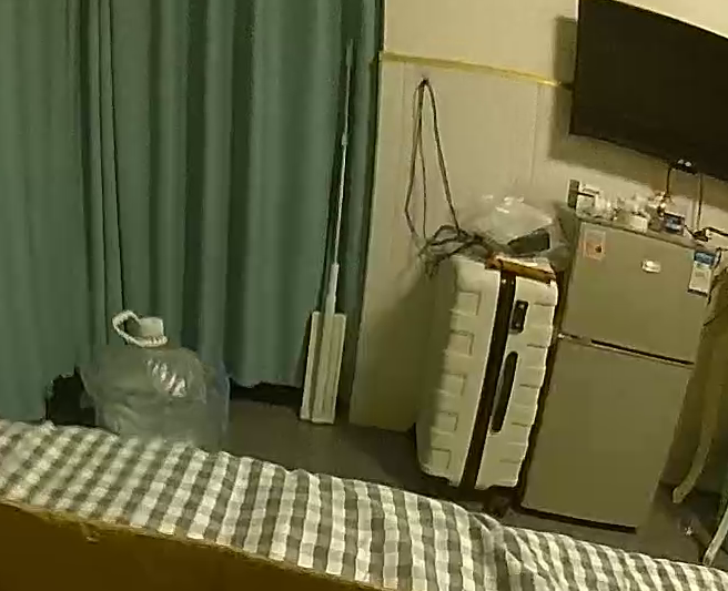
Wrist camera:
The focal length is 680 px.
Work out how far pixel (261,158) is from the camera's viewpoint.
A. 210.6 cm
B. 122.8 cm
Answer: A
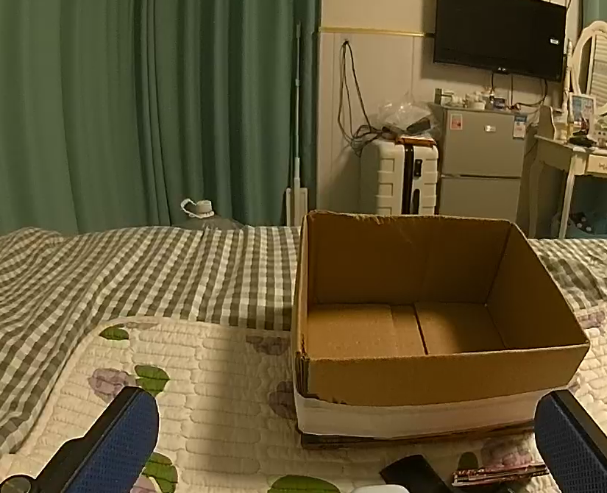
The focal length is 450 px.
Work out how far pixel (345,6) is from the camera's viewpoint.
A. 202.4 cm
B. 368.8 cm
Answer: A
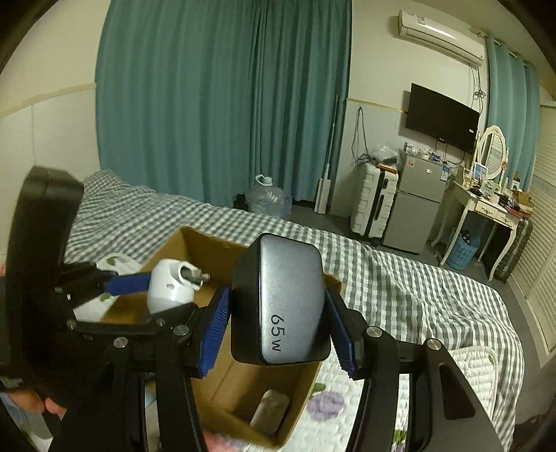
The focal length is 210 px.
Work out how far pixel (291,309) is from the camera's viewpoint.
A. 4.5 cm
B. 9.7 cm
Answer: B
